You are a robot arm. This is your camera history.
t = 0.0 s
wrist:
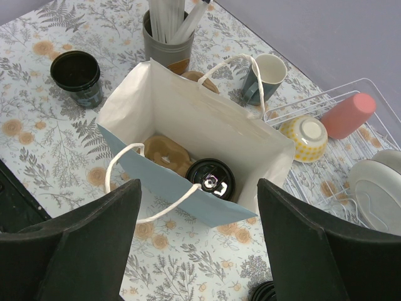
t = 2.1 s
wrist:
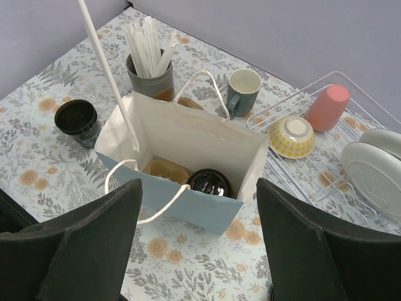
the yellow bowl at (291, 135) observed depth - 58.3 cm
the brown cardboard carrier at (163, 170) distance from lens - 55.6 cm
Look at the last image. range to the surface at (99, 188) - 58.0 cm
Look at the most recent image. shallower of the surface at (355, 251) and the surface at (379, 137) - the surface at (355, 251)
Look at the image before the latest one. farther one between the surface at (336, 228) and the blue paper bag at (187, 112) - the blue paper bag at (187, 112)
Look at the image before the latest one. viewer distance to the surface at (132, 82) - 31.1 cm
